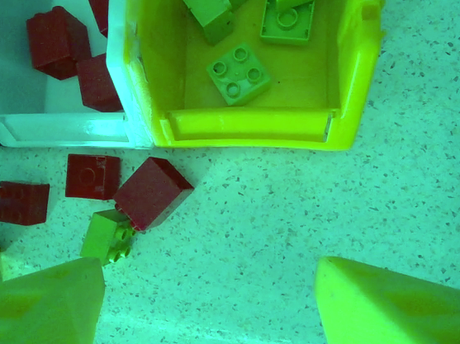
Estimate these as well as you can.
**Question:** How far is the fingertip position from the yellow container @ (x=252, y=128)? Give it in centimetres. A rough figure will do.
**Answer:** 11

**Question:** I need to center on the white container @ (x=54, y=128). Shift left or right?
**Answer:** left

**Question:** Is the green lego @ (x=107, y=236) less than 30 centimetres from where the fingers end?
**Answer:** yes

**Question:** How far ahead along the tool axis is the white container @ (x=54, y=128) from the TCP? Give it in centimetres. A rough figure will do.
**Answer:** 13

